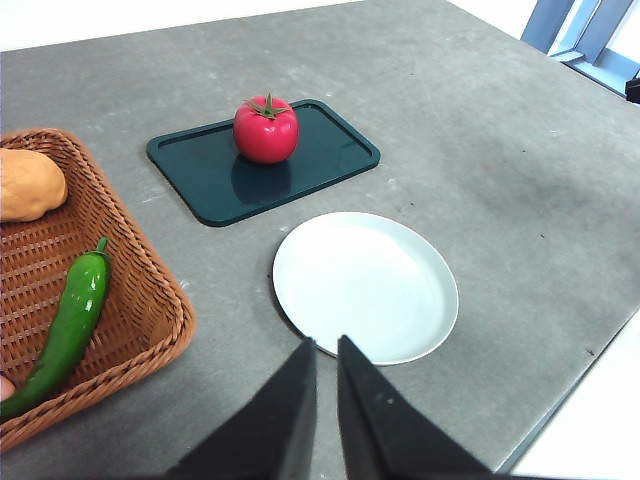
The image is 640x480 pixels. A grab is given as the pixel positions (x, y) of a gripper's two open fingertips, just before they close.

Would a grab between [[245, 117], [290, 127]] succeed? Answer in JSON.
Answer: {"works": false, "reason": "too_narrow"}

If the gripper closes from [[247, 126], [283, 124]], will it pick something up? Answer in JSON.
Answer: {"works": false, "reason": "too_narrow"}

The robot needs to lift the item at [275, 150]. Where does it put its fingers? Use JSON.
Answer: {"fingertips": [[229, 127], [299, 123]]}

